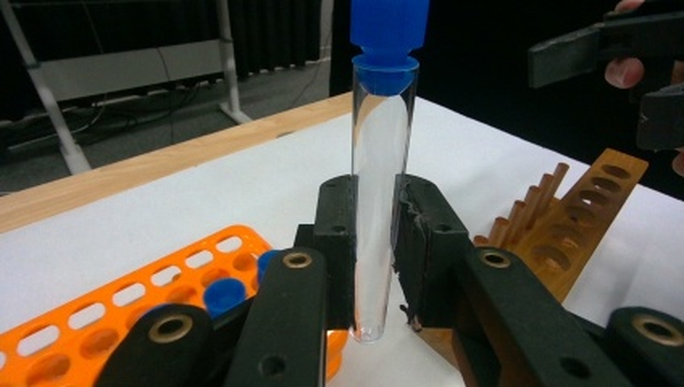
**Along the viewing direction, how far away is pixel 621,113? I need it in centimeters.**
77.1 cm

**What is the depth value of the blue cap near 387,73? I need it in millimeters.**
63 mm

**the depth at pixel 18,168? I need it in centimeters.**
142.7 cm

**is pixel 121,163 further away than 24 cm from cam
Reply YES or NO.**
YES

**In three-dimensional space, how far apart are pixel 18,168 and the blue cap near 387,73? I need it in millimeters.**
1912 mm

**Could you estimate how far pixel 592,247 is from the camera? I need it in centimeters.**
21.7 cm

